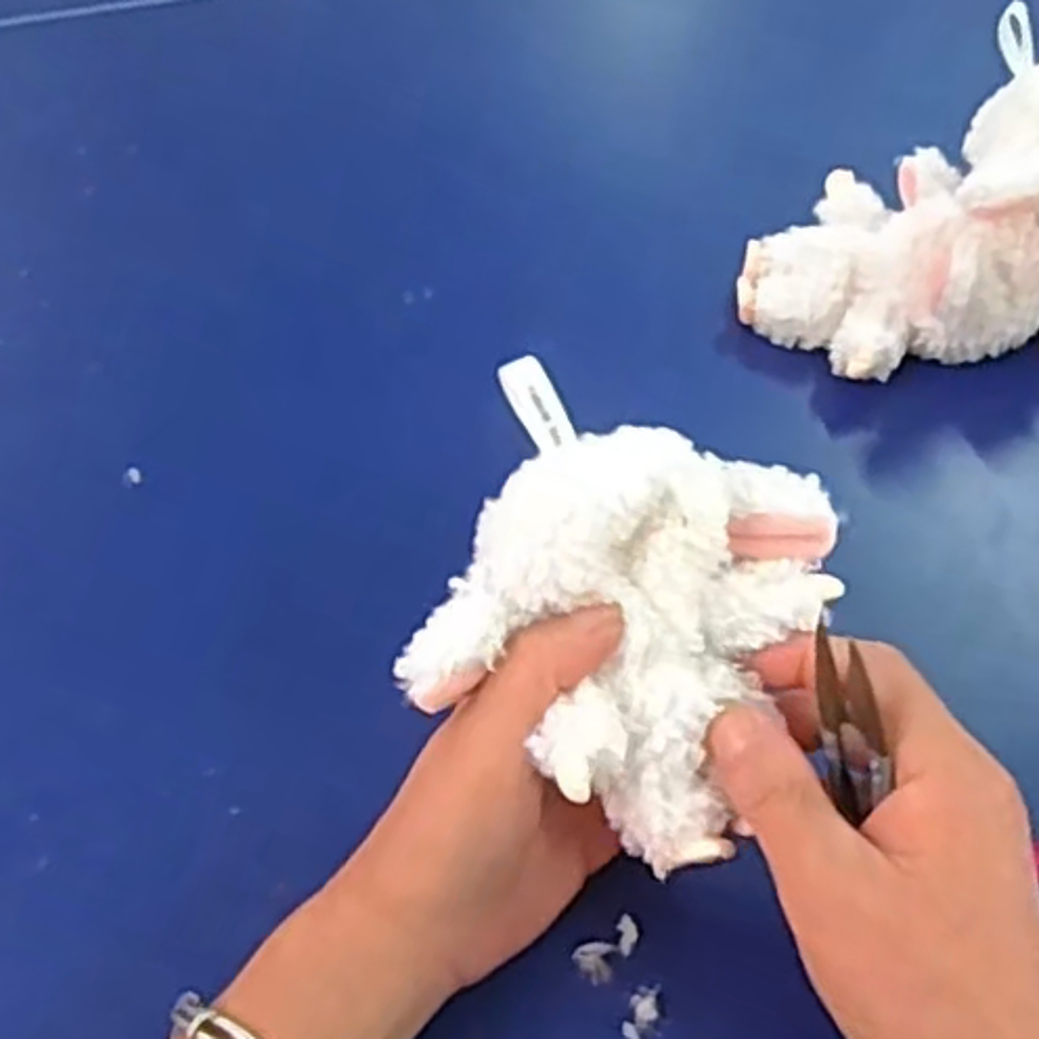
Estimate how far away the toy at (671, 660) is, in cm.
34.5
